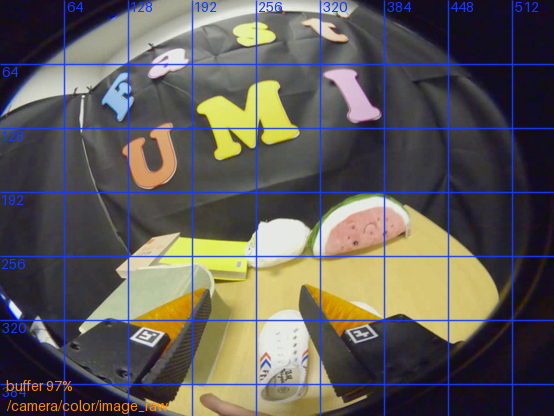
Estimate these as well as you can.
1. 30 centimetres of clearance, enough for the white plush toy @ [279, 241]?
Yes.
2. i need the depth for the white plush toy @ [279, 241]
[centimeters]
~46.9 centimetres.
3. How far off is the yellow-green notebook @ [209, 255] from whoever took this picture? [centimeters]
~51.9 centimetres.
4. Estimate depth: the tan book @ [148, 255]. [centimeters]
~51.8 centimetres.
